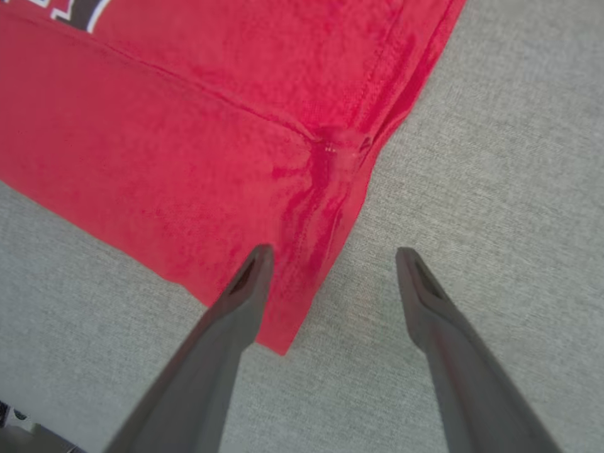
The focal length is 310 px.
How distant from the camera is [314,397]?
150 mm

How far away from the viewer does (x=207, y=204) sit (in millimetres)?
145

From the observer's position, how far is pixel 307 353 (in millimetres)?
149

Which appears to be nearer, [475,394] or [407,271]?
[475,394]

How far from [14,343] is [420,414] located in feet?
0.732

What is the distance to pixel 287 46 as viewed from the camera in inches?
5.42

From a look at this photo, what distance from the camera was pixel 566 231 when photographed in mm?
129

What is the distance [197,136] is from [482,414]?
0.472 ft

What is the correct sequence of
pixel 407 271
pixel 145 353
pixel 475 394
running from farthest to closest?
pixel 145 353
pixel 407 271
pixel 475 394

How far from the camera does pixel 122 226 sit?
15.5 centimetres

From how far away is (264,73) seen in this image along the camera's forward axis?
0.140 m

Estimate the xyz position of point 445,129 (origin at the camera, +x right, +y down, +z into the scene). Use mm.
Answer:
(63, -43, 134)

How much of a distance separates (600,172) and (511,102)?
5.1 centimetres

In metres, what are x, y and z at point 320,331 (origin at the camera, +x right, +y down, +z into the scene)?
(0.009, 0.049, 0.146)

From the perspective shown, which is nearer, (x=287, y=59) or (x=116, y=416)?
(x=287, y=59)

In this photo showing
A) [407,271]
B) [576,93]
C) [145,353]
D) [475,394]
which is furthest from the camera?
[145,353]

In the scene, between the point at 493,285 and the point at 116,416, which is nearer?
the point at 493,285

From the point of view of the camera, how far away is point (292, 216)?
0.454 ft

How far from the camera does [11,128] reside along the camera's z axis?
16.0 centimetres

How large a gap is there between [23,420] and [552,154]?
0.327 meters

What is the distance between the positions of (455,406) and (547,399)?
11.9 centimetres

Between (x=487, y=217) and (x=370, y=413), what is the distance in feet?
0.351

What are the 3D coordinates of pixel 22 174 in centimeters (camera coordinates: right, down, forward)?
(-14.2, -2.6, 16.1)
